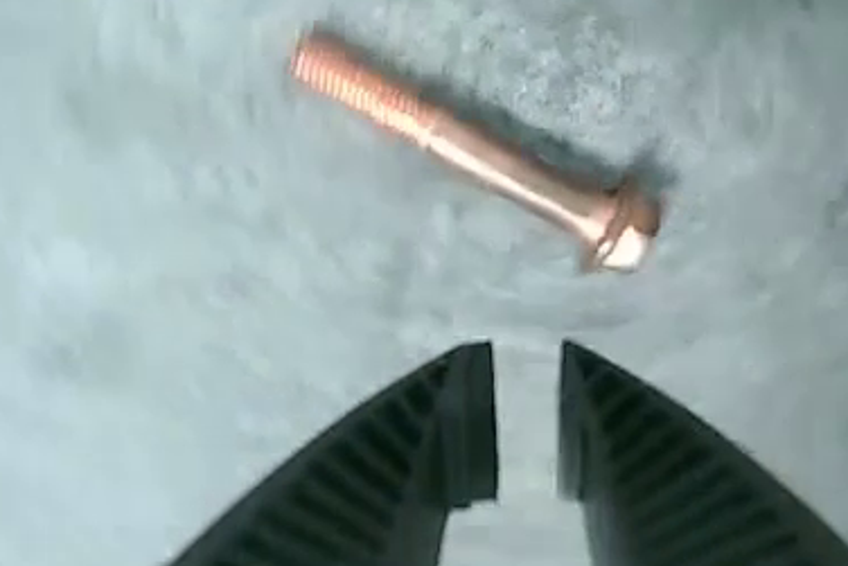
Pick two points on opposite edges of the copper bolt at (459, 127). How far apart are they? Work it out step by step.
Real size ≈ 7.6 cm
Edges: (314, 32), (646, 249)
Size in the image = √((646 - 314)² + (249 - 32)²) = 397 px
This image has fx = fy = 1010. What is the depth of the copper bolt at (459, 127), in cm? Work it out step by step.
Distance from the camera = focal length · real size / size in the image = 1010 · 7.6 / 397 = 19.3 cm
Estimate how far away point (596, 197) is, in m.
0.20
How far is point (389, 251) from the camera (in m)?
0.20
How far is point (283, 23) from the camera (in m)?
0.19
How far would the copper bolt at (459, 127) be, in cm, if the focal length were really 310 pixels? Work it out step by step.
Distance from the camera = focal length · real size / size in the image = 310 · 7.6 / 397 = 5.9 cm
